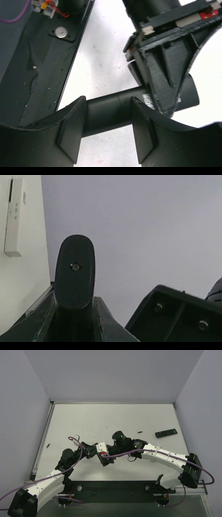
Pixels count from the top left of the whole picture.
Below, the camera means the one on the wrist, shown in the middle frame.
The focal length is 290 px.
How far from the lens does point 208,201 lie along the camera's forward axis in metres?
0.80

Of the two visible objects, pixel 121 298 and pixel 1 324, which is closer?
pixel 1 324

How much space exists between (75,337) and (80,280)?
0.067 ft

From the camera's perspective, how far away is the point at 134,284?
0.84 m

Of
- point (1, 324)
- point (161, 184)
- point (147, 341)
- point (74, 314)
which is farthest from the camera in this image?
point (161, 184)

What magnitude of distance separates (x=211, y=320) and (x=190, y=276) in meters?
0.68

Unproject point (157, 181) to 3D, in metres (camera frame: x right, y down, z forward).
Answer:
(0.122, -0.205, 0.788)

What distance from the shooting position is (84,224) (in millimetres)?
810

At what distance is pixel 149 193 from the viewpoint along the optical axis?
2.605ft

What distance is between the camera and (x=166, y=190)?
0.79 metres

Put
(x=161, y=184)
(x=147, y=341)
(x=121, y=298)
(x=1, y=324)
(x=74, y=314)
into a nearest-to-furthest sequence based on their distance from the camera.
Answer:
1. (x=74, y=314)
2. (x=147, y=341)
3. (x=1, y=324)
4. (x=161, y=184)
5. (x=121, y=298)

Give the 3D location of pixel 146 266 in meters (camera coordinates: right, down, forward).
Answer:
(0.098, 0.021, 0.830)

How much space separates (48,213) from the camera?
80.5 cm

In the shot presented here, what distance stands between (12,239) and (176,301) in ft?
1.26

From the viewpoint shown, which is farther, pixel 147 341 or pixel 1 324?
pixel 1 324

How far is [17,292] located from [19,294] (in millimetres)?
14

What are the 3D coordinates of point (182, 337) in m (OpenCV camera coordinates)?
(0.043, 0.048, 0.178)

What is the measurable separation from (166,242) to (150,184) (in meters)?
0.16

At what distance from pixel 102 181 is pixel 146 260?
251 mm

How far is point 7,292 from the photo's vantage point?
0.50 metres

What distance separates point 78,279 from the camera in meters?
0.10

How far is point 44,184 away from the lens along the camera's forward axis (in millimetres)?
791

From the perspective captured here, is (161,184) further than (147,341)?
Yes
